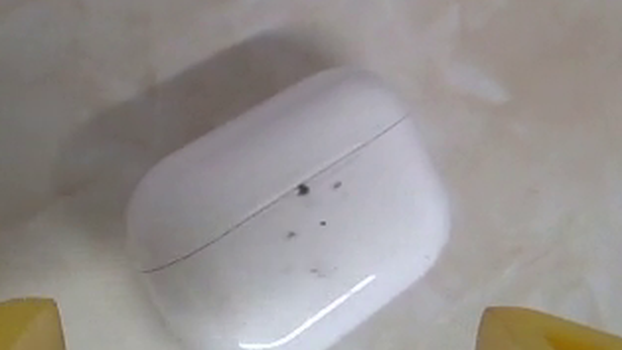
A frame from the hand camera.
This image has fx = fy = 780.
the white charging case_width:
0.058 meters
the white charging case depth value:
0.136 meters
